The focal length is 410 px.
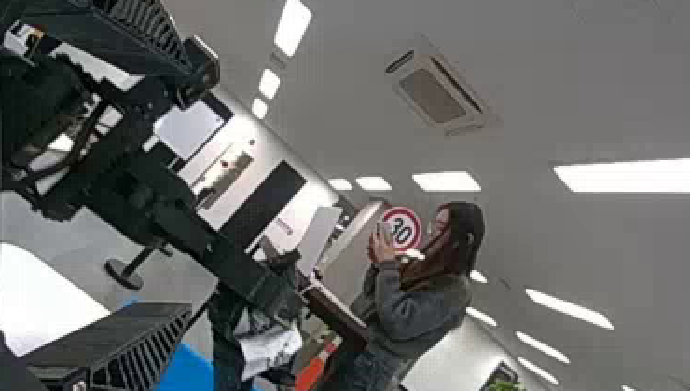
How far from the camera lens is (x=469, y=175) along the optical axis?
13.524 ft

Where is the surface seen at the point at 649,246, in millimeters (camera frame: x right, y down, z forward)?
(2319, 390, 3105)

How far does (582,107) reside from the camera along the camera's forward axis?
2384 mm

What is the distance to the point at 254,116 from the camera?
6.815 meters

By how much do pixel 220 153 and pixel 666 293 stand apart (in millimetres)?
5814

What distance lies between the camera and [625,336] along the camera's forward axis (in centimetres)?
471.2

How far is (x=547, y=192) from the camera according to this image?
341.8 cm

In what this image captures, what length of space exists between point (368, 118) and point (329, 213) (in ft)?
10.976

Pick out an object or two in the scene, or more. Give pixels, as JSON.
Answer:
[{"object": "black packet", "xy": [265, 349]}]

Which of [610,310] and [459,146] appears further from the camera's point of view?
[610,310]

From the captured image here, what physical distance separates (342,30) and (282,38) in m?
1.024

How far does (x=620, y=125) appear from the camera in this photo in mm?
2310

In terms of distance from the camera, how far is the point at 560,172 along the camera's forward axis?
117.62 inches

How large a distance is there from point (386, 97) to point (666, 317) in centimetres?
329.4

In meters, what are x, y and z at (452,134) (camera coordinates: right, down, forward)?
(0.973, -0.554, 3.692)

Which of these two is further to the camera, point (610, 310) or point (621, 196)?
point (610, 310)

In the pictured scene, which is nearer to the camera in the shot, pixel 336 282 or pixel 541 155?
pixel 541 155

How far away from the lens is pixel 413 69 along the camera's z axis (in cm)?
327.5
